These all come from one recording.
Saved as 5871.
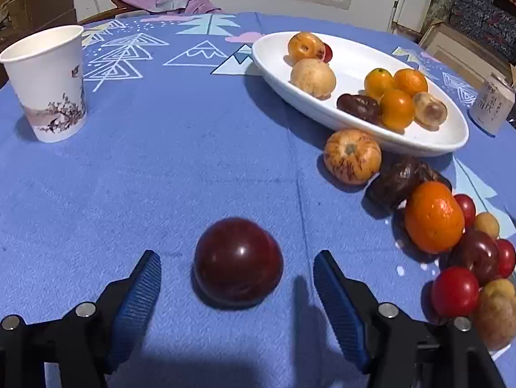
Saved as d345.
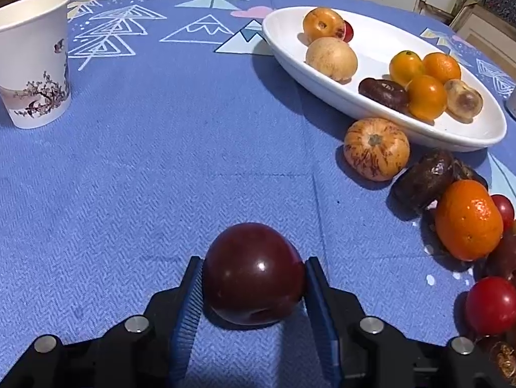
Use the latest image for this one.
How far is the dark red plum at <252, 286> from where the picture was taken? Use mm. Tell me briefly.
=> It's 100 millimetres away.
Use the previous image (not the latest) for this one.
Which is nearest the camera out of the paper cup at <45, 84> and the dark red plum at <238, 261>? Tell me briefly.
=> Going with the dark red plum.
